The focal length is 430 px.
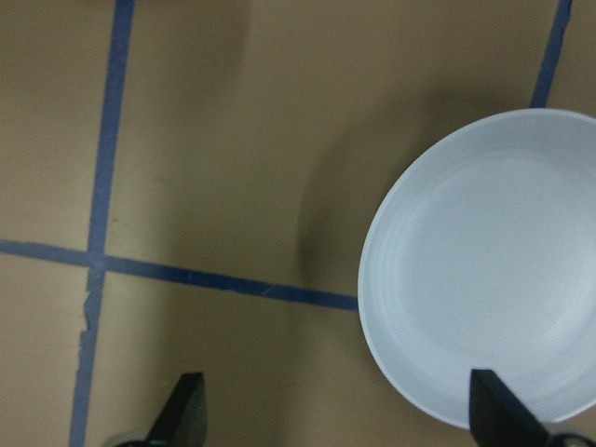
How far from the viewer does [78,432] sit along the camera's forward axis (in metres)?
0.28

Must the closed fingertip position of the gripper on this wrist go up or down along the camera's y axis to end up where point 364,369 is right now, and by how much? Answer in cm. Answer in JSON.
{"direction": "down", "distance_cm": 3.8}

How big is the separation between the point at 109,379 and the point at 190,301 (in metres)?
0.07

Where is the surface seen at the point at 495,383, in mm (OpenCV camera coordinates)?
(60, 48, 132)

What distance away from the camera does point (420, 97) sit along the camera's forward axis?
25.7cm

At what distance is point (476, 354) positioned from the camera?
0.29m

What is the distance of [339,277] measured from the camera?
0.895 feet

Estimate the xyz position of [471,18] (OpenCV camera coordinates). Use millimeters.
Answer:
(100, -121, 251)

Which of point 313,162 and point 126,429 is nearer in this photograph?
point 313,162

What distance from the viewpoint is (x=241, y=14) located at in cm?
24.0

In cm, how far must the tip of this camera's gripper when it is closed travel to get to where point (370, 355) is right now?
13.1

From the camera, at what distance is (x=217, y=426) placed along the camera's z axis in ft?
0.93

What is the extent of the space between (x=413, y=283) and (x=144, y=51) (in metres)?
0.21

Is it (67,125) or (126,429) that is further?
(126,429)

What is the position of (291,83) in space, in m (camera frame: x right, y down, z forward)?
(-0.005, -0.082, 0.249)

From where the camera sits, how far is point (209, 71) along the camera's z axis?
0.801 ft

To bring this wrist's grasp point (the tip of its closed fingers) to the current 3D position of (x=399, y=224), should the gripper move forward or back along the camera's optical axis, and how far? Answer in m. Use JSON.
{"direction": "forward", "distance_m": 0.100}

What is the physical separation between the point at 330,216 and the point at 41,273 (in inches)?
6.92

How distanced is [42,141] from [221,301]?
13.8 centimetres

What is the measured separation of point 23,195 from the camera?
0.25m

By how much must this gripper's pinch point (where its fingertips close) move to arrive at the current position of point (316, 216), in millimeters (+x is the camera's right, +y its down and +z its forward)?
(-3, -63, 104)

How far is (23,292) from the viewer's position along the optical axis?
25.8cm

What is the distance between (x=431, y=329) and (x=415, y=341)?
13 mm

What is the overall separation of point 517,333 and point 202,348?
0.21m

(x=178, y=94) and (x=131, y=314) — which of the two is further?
(x=131, y=314)
